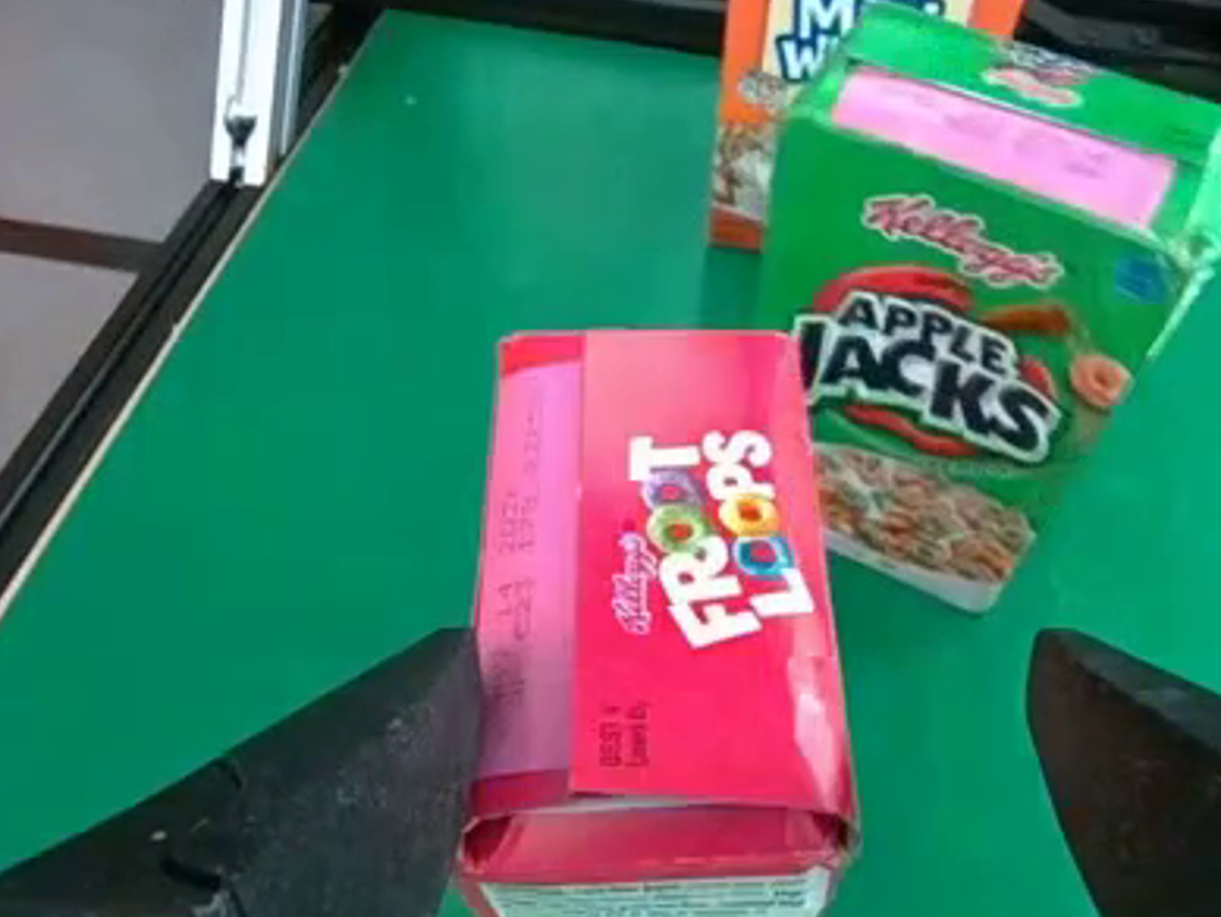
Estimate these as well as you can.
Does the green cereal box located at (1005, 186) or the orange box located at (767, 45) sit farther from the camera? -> The orange box.
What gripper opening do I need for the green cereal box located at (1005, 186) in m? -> Around 0.069 m.
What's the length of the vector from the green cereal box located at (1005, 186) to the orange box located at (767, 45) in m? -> Around 0.128 m.
